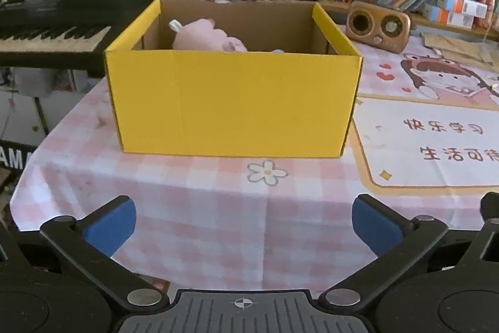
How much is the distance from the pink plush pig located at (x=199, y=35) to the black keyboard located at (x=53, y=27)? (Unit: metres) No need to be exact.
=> About 0.46 m
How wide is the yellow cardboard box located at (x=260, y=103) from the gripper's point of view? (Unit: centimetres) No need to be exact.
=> About 23 cm
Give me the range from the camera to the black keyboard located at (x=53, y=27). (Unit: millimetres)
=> About 671 mm
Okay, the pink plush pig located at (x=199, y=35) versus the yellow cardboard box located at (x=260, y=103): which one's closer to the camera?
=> The yellow cardboard box
